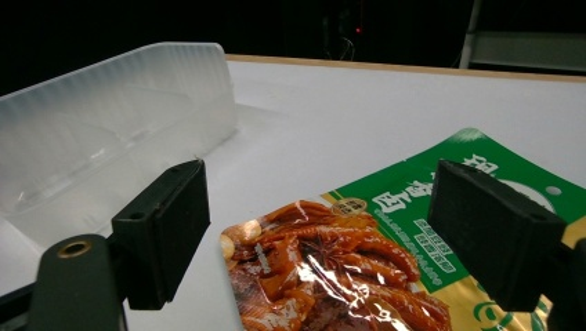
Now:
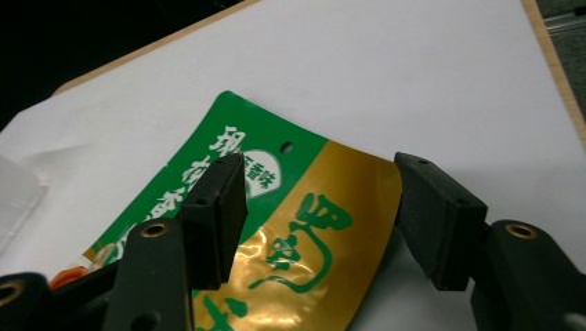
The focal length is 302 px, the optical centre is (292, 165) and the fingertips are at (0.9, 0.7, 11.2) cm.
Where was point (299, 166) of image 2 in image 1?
[574, 208]
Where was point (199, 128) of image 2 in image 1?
[439, 146]
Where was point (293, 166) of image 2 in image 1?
[566, 206]
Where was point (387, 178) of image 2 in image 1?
out of view
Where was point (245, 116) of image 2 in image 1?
[496, 153]
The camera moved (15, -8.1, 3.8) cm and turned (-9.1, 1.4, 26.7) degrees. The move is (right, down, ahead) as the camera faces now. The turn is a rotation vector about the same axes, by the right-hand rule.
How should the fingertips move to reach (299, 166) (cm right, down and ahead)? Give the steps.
Same point in image 1: (574, 208)
Lens distortion: small
With the camera's turn undone = (574, 208) rotated by (9.1, -1.4, -26.7) degrees = (546, 32)
Disparity in x = 546 - 299 = 247 px
Pixels from centre = 546 - 292 = 254 px
Depth = (focal length · move right - pixels from centre · move ahead) / disparity = (302 · 15 - 254 · 3.8) / 247 = (4530 - 965.2) / 247 = 3564.8 / 247 = 14.4 cm
Right of the camera = (x - centre x) · depth / focal length = (299 - 292) · 14.4 / 302 = 0.3 cm
Down from the camera = (y - centre y) · depth / focal length = (166 - 165) · 14.4 / 302 = 0.0 cm
Offset = (right, down, depth) - fingertips = (0.3, 0.0, 14.4) - (0.9, 0.7, 11.2) = (-0.6, -0.7, 3.2) cm
If I closed now, would that point be between the fingertips? no
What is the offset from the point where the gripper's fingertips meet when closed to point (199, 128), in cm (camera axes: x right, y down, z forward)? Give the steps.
Same point in image 1: (439, 146)
Lens distortion: small
With the camera's turn undone = (439, 146) rotated by (9.1, -1.4, -26.7) degrees = (400, 34)
Disparity in x = 400 - 199 = 201 px
Pixels from centre = 400 - 292 = 108 px
Depth = (focal length · move right - pixels from centre · move ahead) / disparity = (302 · 15 - 108 · 3.8) / 201 = (4530 - 410.4) / 201 = 4119.6 / 201 = 20.5 cm
Right of the camera = (x - centre x) · depth / focal length = (199 - 292) · 20.5 / 302 = -6.3 cm
Down from the camera = (y - centre y) · depth / focal length = (128 - 165) · 20.5 / 302 = -2.5 cm
Offset = (right, down, depth) - fingertips = (-6.3, -2.5, 20.5) - (0.9, 0.7, 11.2) = (-7.2, -3.2, 9.3) cm
If I closed now, would that point be between the fingertips? no
